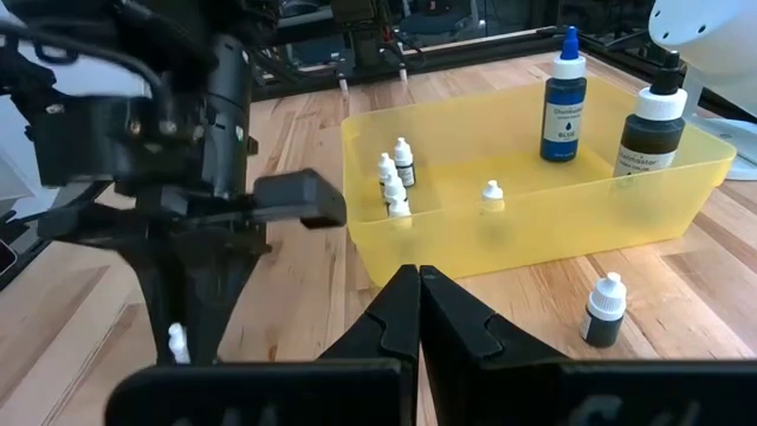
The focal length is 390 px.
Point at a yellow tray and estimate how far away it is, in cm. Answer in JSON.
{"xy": [662, 194], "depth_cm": 24.4}
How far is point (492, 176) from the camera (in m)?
0.379
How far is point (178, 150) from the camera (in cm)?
18.0
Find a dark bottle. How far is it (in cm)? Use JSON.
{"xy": [652, 130], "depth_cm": 25.2}
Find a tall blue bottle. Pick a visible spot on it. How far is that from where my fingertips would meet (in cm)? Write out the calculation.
Where the fingertips would meet: at (418, 280), depth ≈ 10.9 cm
Tall blue bottle: at (567, 104), depth ≈ 34.8 cm
Forward = object depth - fingertip depth = 34.8 - 10.9 = 23.9 cm
Right of the fingertips ≈ 15.8 cm
Down from the fingertips ≈ -11.8 cm
Distance = √(forward² + right² + down²) = √(23.9² + 15.8² + (-11.8)²) = 31.0 cm
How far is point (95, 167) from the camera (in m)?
0.158
